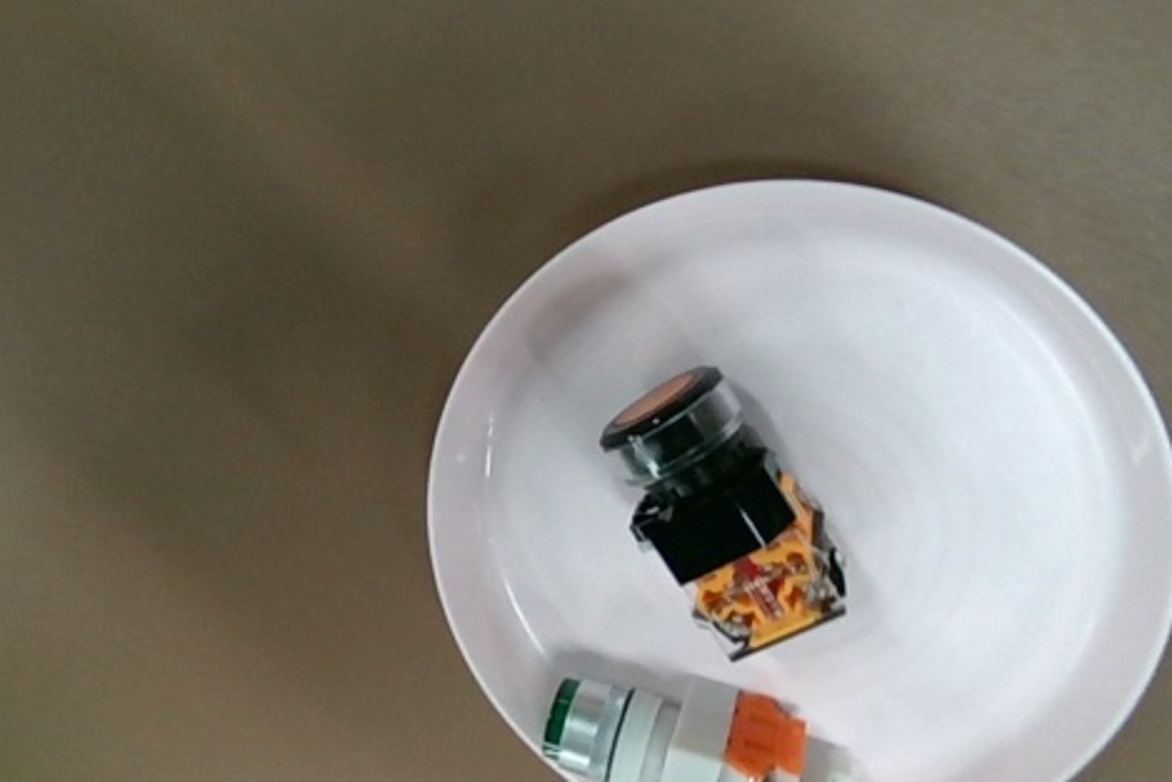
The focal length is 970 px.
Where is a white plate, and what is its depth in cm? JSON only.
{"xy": [975, 430], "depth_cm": 23.4}
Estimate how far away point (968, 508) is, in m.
0.240
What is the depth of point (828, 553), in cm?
23.5
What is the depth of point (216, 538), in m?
0.313
